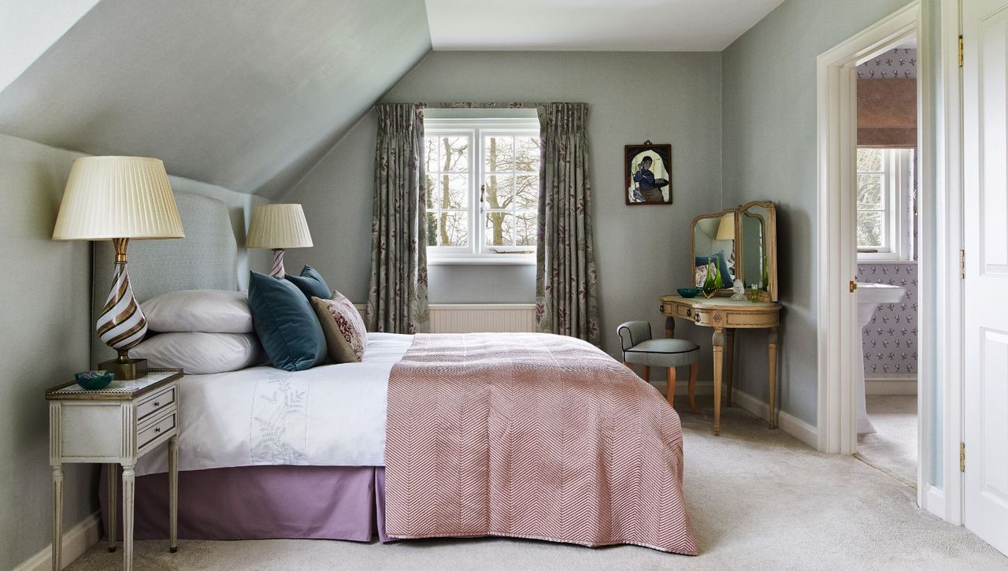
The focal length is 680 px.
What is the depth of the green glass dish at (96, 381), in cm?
202.9
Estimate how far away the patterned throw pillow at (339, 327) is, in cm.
293.9
